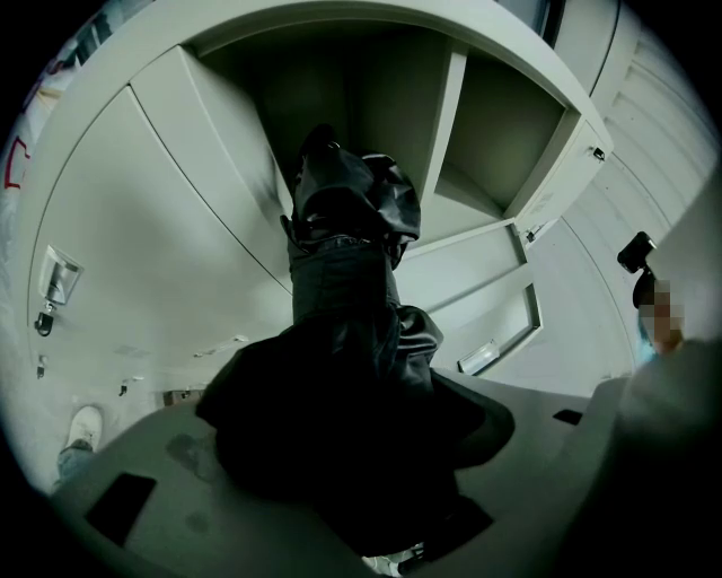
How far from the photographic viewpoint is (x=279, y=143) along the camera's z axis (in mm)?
334

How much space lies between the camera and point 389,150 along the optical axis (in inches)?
9.95

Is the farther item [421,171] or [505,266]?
[505,266]

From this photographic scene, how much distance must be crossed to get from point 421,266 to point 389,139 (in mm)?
228

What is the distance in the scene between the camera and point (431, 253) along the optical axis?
26.2 centimetres

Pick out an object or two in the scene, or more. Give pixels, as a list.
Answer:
- umbrella [340, 282]

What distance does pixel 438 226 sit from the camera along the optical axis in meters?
0.287

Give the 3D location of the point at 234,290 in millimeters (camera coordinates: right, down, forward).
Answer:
(-141, 2, 161)

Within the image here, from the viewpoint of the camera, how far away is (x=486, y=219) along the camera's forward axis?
0.297m

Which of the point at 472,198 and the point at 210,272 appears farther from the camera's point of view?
the point at 472,198

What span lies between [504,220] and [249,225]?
41.4 centimetres

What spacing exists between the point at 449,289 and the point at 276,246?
24.7 cm

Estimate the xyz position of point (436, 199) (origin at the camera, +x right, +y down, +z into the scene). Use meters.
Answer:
(0.153, -0.187, 0.316)

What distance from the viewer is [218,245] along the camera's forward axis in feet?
0.360

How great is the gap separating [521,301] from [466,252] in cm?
17.5

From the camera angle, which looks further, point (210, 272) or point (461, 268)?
point (461, 268)

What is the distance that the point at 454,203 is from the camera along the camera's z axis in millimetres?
312

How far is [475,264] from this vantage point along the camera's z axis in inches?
10.50
